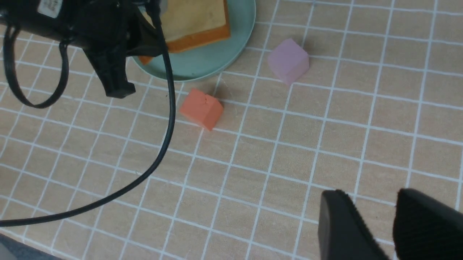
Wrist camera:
1. What does the orange-red cube at x=201, y=109 measure across?
4.6 cm.
2. The pink cube at x=288, y=58 — depth?
38.3 cm.
3. Can the hand, opened 10 cm, get around the pink cube at x=288, y=58?
Yes.
